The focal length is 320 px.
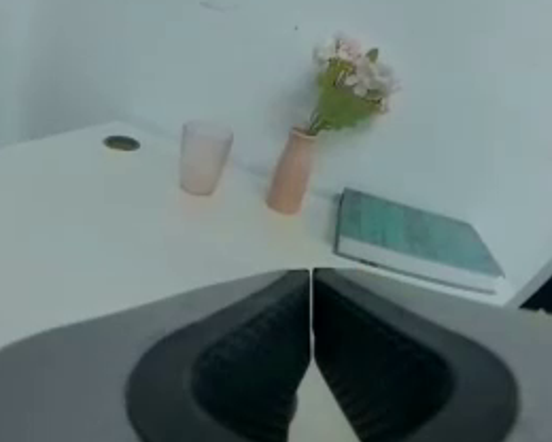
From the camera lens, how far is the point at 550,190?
1.614 feet

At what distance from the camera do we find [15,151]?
1.400 ft

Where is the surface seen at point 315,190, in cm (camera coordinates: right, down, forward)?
(7.4, -5.6, 60.7)

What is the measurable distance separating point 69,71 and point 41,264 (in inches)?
24.70

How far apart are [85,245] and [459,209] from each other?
23.04 inches

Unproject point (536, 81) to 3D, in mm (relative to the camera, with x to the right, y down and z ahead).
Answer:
(454, -207, 415)

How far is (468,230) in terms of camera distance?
530mm

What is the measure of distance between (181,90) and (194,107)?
46mm

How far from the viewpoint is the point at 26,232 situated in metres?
0.32

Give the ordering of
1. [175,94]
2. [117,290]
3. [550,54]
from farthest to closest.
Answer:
[175,94]
[550,54]
[117,290]

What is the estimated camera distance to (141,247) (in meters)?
0.37

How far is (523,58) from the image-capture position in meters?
0.40

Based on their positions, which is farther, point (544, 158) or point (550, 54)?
point (544, 158)

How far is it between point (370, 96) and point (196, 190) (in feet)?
0.96

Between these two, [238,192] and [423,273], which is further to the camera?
[238,192]

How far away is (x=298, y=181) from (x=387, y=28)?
0.30 m

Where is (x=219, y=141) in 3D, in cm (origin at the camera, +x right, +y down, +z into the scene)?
(-8.4, -11.3, 45.7)

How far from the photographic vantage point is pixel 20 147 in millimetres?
439

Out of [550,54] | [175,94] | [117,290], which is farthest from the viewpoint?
[175,94]

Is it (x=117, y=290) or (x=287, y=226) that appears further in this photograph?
(x=287, y=226)

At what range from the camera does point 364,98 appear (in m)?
0.40

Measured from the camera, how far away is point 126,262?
345 millimetres

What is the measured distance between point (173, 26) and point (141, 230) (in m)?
0.43
